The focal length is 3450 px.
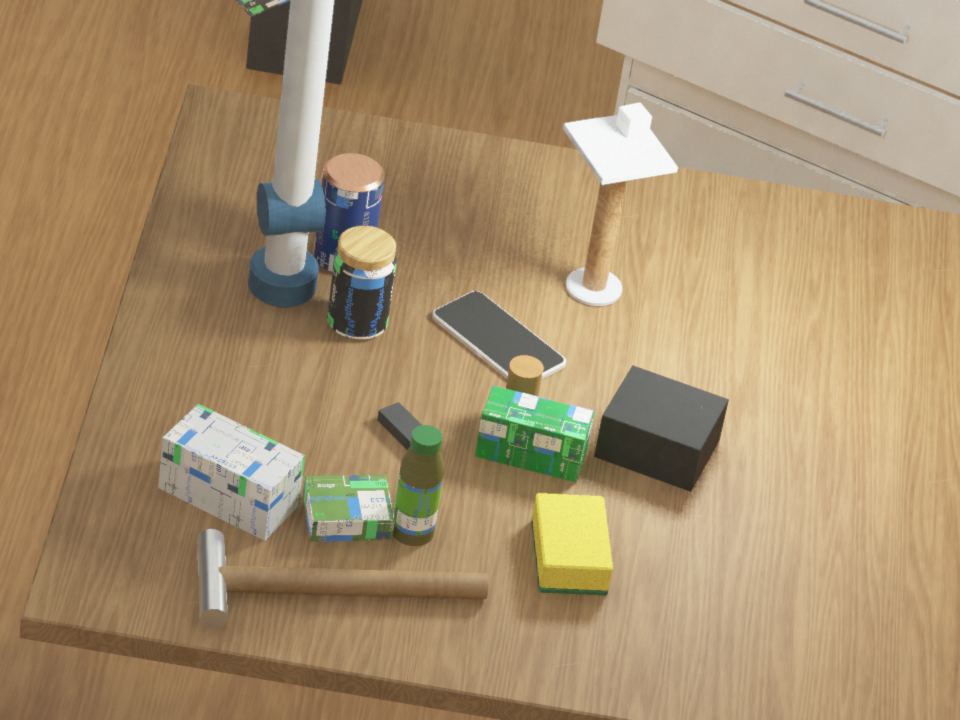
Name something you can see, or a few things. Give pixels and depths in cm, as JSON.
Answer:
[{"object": "jar", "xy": [362, 283], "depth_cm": 359.3}, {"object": "box", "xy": [661, 428], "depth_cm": 351.2}]

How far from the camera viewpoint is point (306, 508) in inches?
135.02

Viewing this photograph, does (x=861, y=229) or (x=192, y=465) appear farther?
(x=861, y=229)

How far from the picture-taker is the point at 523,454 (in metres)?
3.514

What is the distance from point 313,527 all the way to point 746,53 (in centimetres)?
162.2

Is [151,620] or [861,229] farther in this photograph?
[861,229]

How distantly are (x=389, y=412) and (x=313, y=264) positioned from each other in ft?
0.734

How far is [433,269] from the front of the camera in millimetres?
3757

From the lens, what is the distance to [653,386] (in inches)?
140.21

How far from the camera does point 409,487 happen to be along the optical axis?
11.066ft

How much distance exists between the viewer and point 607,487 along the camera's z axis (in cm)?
352.2

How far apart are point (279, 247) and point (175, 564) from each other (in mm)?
433

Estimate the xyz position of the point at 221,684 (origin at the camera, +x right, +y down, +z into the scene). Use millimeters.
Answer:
(-341, 429, 4551)

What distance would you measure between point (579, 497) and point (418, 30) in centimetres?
241.0

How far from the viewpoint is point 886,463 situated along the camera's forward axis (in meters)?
3.604

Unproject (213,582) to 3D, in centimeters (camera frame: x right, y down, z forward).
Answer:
(-25.6, 21.4, 330.9)

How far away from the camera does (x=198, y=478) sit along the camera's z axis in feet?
11.152
